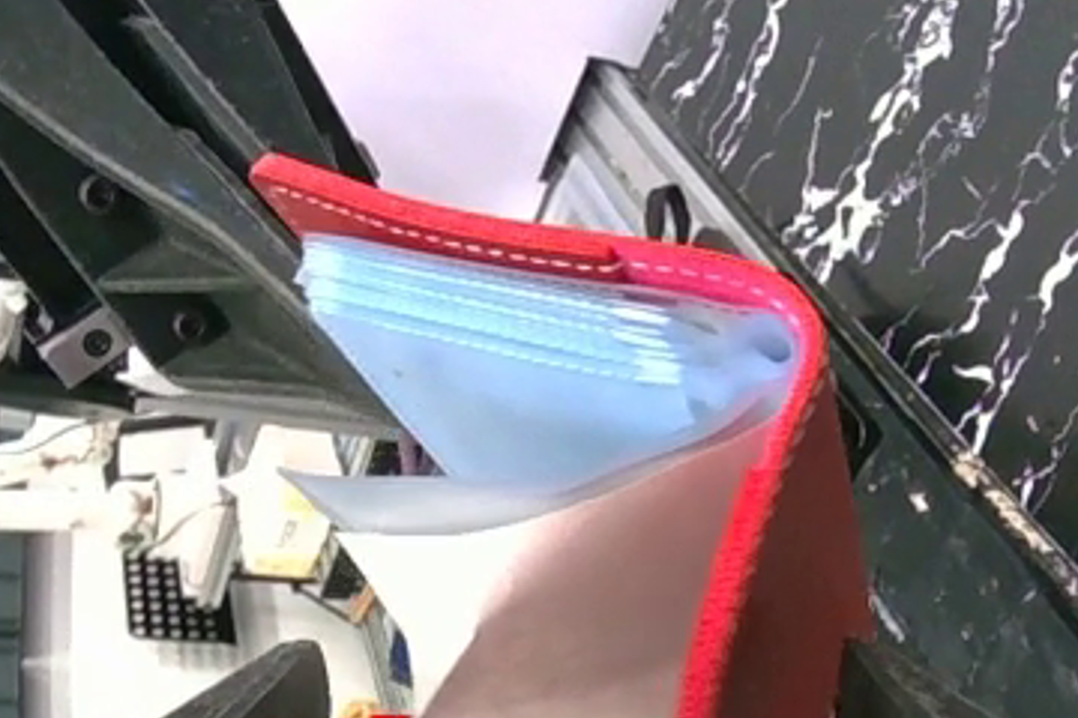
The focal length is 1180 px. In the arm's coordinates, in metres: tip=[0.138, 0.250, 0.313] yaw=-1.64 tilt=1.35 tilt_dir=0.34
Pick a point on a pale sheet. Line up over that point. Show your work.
Pale sheet: at (534, 635)
Spot straight below the gripper: right of the image
Gap right in the image ≈ 0.015 m, ignoring height (the point only appears left of the landing spot because of the viewpoint)
Gap up in the image ≈ 0.001 m
Image right, in the arm's axes = (cos(yaw), sin(yaw)) = (cos(-1.64), sin(-1.64)) = (-0.069, -0.998)
Image up, in the arm's axes = (-sin(yaw), cos(yaw)) = (0.998, -0.069)
Move = gap right · image right + gap up · image up = 0.015 · (-0.069, -0.998) + 0.001 · (0.998, -0.069) = (0.000, -0.015) m
New position = tip + move = (0.138, 0.250) + (0.000, -0.015) = (0.138, 0.235) m
Distance to move = √(0.000² + (-0.015)²) = 0.015 m
Already lined up (within 0.02 m)? 0.015 < 0.02, so yes
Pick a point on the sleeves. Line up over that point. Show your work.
Sleeves: at (534, 318)
Spot straight below the gripper: right of the image
Gap right in the image ≈ 0.017 m, ignoring height (the point only appears left of the landing spot because of the viewpoint)
Gap up in the image ≈ 0.037 m
Image right, in the arm's axes = (cos(yaw), sin(yaw)) = (cos(-1.64), sin(-1.64)) = (-0.069, -0.998)
Image up, in the arm's axes = (-sin(yaw), cos(yaw)) = (0.998, -0.069)
Move = gap right · image right + gap up · image up = 0.017 · (-0.069, -0.998) + 0.037 · (0.998, -0.069) = (0.036, -0.020) m
New position = tip + move = (0.138, 0.250) + (0.036, -0.020) = (0.174, 0.230) m
Distance to move = √(0.036² + (-0.020)²) = 0.041 m
Already lined up (within 0.02 m)? 0.041 ≥ 0.02, so no
